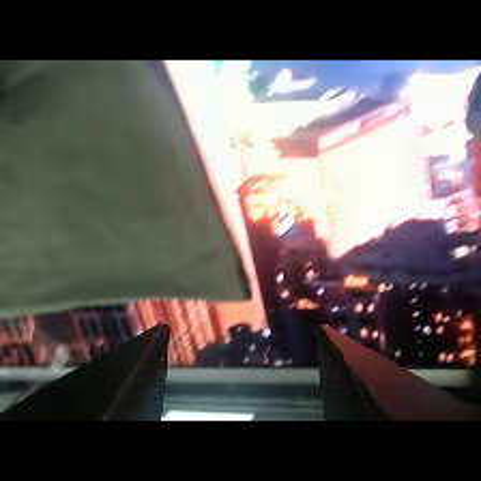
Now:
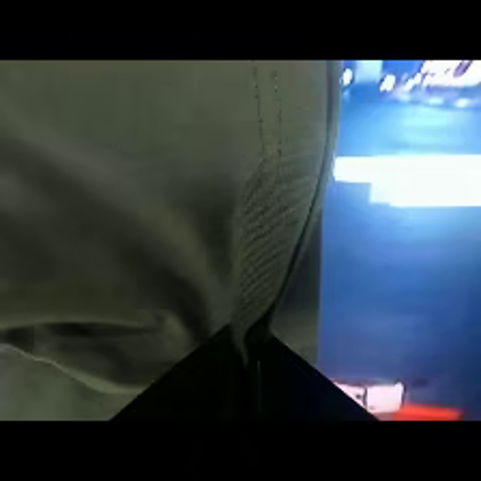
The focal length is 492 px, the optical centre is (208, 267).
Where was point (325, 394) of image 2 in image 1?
on the gripper
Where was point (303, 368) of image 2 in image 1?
on the gripper
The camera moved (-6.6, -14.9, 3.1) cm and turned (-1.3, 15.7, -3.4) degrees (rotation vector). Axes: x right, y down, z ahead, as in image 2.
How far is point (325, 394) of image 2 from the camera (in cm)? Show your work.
Same point in image 1: it moves with the camera, so can't triangulate
Estimated depth ~ 11.4 cm
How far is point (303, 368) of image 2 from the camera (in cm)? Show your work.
Same point in image 1: it moves with the camera, so can't triangulate
Estimated depth ~ 13.1 cm
